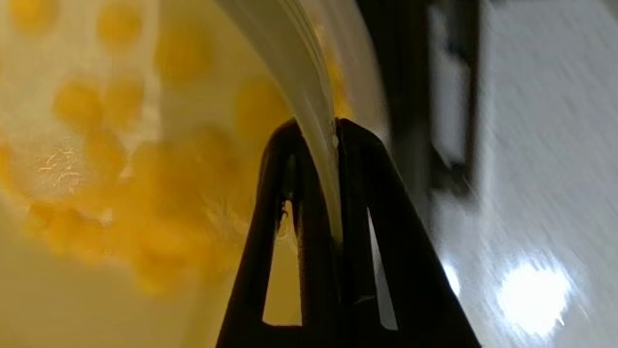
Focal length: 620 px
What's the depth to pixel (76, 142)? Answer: approximately 16.3cm
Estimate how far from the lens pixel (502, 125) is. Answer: approximately 33.7cm
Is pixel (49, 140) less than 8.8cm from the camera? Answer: no
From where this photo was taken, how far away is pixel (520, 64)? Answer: approximately 32.8cm
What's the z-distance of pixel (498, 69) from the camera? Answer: approximately 33.1cm
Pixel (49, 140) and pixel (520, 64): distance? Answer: approximately 24.8cm
